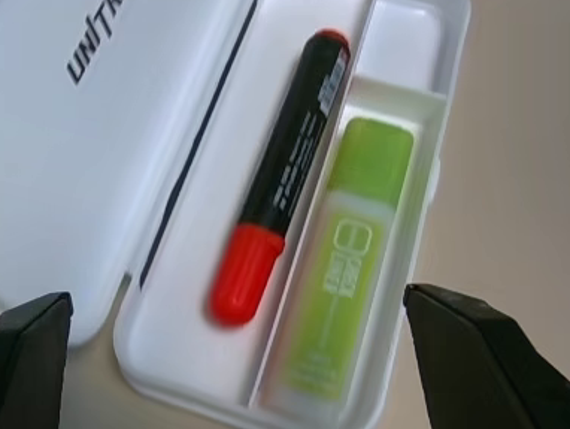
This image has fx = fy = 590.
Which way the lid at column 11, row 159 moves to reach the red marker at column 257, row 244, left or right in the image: right.
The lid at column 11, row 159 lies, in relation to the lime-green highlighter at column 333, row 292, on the left side of it in the image.
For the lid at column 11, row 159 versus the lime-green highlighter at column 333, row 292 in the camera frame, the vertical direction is up.
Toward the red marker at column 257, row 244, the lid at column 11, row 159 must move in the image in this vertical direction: down.
